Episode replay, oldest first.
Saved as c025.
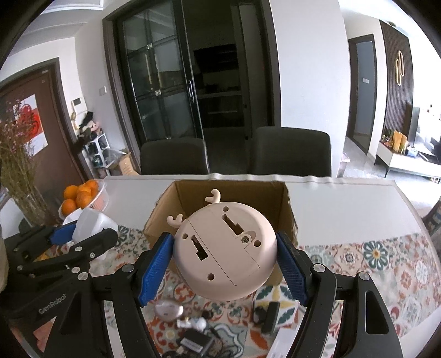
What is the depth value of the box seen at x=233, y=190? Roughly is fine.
Estimated at 330 millimeters.
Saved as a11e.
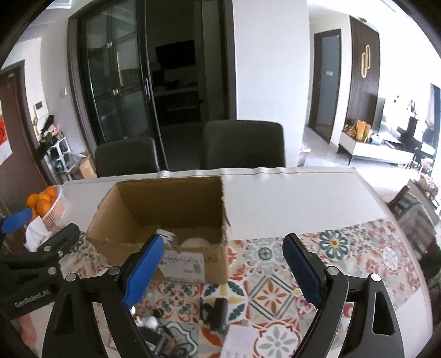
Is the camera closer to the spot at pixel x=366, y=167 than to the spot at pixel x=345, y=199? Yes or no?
No.
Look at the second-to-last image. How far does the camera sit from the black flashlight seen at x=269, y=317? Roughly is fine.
Estimated at 219 millimeters.
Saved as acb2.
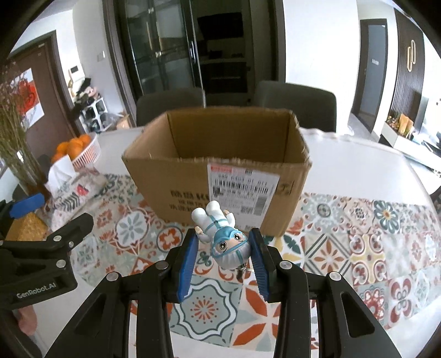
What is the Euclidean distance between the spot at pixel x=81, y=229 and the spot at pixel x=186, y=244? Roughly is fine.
Estimated: 91 millimeters.
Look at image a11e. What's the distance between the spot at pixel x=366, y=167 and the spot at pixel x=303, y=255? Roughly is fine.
Around 2742 millimeters, point to point.
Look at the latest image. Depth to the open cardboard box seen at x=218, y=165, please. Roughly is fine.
The depth is 170 millimeters.
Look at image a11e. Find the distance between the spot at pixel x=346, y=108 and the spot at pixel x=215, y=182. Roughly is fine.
Around 2635 millimeters, point to point.
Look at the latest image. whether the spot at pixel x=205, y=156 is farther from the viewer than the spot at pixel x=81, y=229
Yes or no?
Yes.
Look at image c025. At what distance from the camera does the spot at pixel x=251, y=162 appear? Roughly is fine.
780 millimeters or so.
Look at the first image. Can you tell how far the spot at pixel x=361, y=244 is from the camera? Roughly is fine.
I'd say 307 millimeters.
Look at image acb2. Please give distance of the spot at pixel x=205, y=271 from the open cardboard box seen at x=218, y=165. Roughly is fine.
Straight line: 163 millimeters.
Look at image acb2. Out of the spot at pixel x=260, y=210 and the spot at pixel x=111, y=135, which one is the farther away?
The spot at pixel x=111, y=135, by depth.
